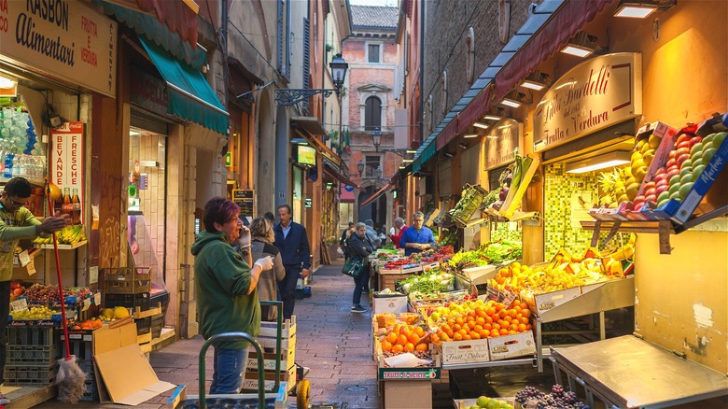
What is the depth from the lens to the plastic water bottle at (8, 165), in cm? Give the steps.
Edge pixels: (9, 153), (6, 178)
True span across the view: about 26.5 cm
Span in the image = sqrt((9 - 6)^2 + (178 - 153)^2) = 25 px
Focal length: about 650 px
Distance = focal length * true span / span in the image = 650 * 26.5 / 25 = 689.0 cm
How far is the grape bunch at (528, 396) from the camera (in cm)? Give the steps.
Edge pixels: (515, 397), (545, 393)
True span across the view: about 23.7 cm
Span in the image = sqrt((545 - 515)^2 + (397 - 393)^2) = 30 px
Distance = focal length * true span / span in the image = 650 * 23.7 / 30 = 513.5 cm
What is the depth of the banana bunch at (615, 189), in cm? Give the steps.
Edge pixels: (615, 167), (615, 207)
True span across the view: about 31.4 cm
Span in the image = 207 - 167 = 40 px
Distance = focal length * true span / span in the image = 650 * 31.4 / 40 = 510.2 cm
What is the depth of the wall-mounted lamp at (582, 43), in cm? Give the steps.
Edge pixels: (561, 48), (602, 48)
True span across the view: about 36.4 cm
Span in the image = 602 - 561 = 41 px
Distance = focal length * true span / span in the image = 650 * 36.4 / 41 = 577.1 cm
